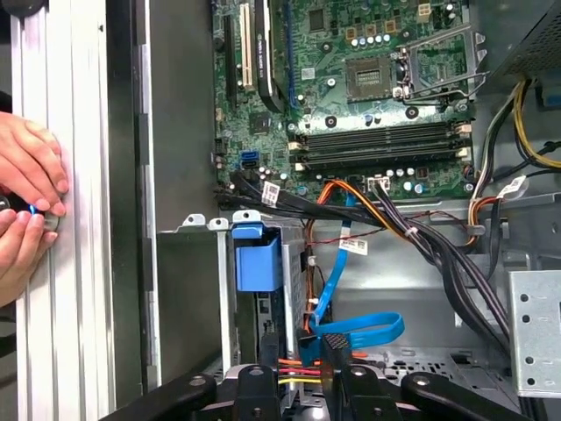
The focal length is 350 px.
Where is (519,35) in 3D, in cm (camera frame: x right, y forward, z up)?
(16.2, 23.2, 12.1)

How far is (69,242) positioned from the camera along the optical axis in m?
0.43

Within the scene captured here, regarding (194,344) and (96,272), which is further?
(96,272)

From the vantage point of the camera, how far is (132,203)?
207 millimetres

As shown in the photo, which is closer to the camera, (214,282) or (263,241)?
(263,241)

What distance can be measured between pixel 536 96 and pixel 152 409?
0.38 m

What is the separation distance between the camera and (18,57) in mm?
457

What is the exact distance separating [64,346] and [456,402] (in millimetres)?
469

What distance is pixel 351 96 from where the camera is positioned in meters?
0.33

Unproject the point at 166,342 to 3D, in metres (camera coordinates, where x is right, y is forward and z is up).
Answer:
(-0.079, 0.242, -0.089)

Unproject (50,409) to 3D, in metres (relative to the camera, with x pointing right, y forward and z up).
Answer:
(-0.284, 0.427, -0.240)

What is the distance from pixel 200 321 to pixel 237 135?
0.613 ft

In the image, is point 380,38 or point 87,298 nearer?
point 380,38

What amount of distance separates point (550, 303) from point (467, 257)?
0.08m

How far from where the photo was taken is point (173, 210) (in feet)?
0.85

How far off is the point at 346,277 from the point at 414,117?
0.17 m

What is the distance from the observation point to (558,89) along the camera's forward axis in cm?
30.2

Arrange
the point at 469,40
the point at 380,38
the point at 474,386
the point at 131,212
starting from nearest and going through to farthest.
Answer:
the point at 131,212
the point at 474,386
the point at 469,40
the point at 380,38

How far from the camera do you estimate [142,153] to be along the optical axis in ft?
0.70

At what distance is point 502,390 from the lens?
0.26 metres

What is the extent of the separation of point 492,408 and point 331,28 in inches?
13.37

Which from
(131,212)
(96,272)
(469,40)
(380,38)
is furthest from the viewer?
(96,272)

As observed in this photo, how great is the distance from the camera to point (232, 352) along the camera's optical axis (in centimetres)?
21.2
